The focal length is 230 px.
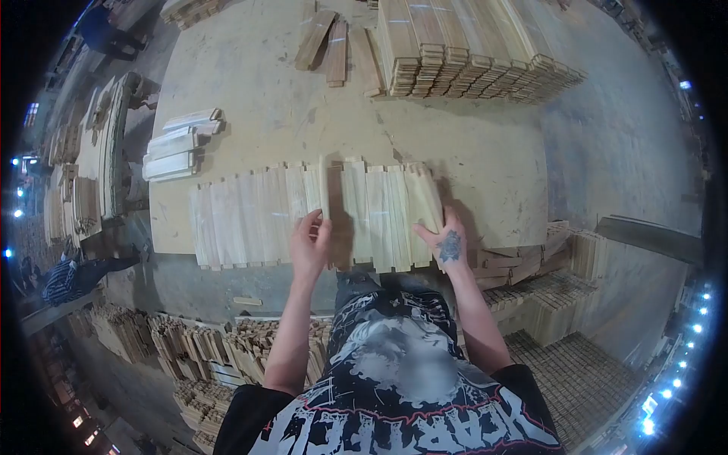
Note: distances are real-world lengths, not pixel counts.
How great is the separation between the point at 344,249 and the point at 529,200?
0.509 meters

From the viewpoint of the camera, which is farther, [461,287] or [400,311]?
[400,311]

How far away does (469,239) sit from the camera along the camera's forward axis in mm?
530

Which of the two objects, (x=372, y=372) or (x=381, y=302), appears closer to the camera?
(x=372, y=372)

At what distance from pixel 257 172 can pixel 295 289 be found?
302 millimetres

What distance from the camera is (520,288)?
118.7cm

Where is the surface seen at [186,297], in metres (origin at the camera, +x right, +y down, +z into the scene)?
(-1.455, 0.539, 1.461)

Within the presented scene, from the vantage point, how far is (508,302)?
1079 mm

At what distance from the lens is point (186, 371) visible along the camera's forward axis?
1319mm

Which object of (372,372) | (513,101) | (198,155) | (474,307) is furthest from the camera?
(198,155)

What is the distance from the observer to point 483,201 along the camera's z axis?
1.692ft

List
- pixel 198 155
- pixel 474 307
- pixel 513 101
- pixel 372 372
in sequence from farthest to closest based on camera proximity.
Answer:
pixel 198 155 → pixel 513 101 → pixel 474 307 → pixel 372 372

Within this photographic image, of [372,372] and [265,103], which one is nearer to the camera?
[372,372]

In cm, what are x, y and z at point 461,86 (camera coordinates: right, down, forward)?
(22.1, -32.6, 41.4)

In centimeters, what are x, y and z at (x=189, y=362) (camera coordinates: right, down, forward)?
(-147.7, 111.3, 133.1)

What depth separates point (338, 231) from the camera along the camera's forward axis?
1.732 ft

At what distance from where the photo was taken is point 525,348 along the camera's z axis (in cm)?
107.7

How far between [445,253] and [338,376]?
0.940 ft

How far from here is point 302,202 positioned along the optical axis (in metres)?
0.519

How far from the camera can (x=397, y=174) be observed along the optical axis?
19.96 inches

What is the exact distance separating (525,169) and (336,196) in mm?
501

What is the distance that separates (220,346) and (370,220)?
5.392 ft

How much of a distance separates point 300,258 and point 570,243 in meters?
1.588
